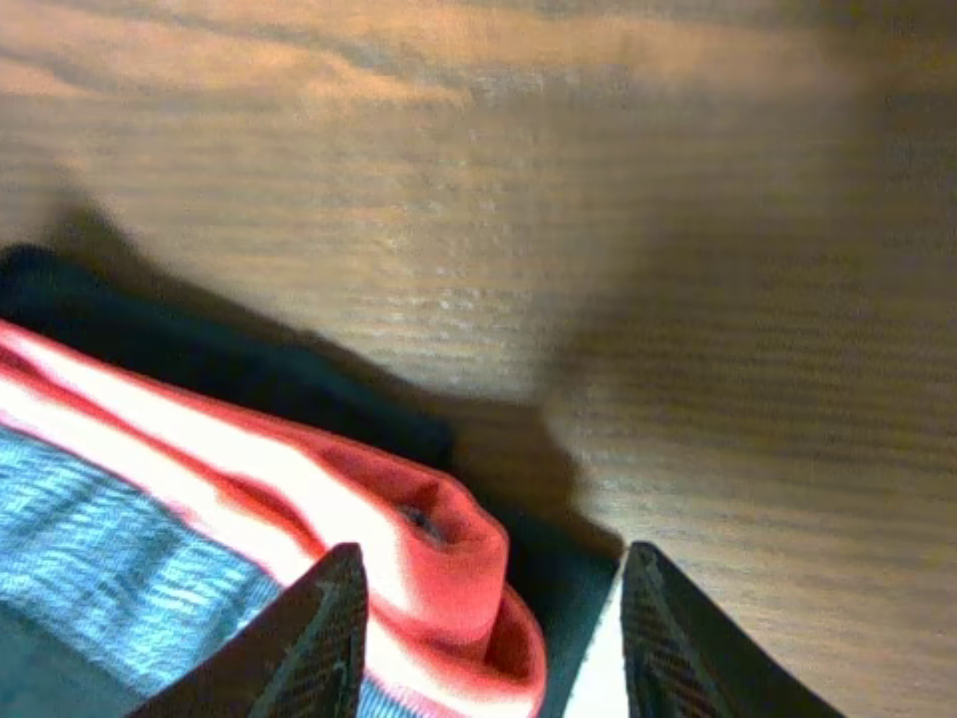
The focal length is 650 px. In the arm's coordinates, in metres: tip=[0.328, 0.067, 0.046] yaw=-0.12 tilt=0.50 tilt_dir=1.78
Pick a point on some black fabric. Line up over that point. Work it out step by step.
Black fabric: pixel (42, 292)
Going straight down, the gripper lands at: (536, 517)
Error right in the image ≈ -0.131 m
Error up in the image ≈ 0.055 m
Image right, in the arm's axes = (cos(yaw), sin(yaw)) = (cos(-0.12), sin(-0.12)) = (0.993, -0.120)
Image up, in the arm's axes = (-sin(yaw), cos(yaw)) = (0.120, 0.993)
Move = error right × image right + error up × image up = -0.131 × (0.993, -0.120) + 0.055 × (0.120, 0.993) = (-0.123, 0.070) m
Target = tip + move = (0.328, 0.067) + (-0.123, 0.070) = (0.205, 0.137) m
Length of the move = √((-0.123)² + 0.070²) = 0.142 m
Lined up already (within 0.02 m)? 0.142 ≥ 0.02, so no
